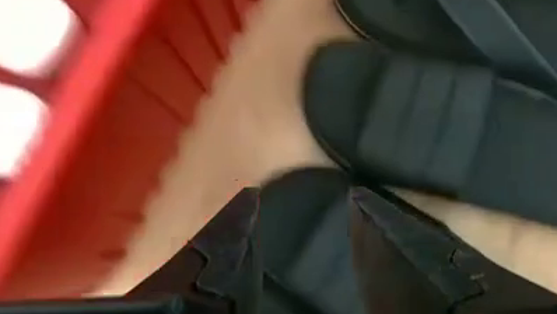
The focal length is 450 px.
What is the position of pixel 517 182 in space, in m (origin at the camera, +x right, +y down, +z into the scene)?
(0.169, 0.018, 0.327)

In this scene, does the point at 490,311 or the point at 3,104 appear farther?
the point at 3,104

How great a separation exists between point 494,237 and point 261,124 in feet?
0.660

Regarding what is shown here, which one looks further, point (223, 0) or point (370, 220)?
point (223, 0)

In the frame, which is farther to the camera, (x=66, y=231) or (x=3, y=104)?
(x=3, y=104)

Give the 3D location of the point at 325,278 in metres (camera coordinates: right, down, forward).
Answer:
(0.030, 0.079, 0.306)

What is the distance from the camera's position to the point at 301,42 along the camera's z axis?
1.290 feet

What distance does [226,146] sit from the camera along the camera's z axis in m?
0.385

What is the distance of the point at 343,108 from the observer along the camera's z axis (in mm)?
353

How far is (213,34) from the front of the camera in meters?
0.327

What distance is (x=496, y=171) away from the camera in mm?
329

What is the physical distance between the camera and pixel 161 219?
38.1 centimetres

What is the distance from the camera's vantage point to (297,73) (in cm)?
38.9

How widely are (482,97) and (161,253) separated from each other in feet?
0.890

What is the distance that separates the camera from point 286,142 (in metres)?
0.380

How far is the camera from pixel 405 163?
1.017 feet

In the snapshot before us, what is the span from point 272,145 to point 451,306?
32.2 cm

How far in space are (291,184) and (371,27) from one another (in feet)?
0.477

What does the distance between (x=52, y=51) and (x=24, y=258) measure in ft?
0.768

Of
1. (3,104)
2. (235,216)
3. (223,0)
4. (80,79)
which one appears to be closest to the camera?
(235,216)

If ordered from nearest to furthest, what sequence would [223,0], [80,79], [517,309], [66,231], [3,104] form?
[517,309], [80,79], [66,231], [223,0], [3,104]

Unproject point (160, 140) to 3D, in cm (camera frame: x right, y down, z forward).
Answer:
(-8.7, -1.2, 33.1)

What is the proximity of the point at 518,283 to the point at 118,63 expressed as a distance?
17.6 centimetres
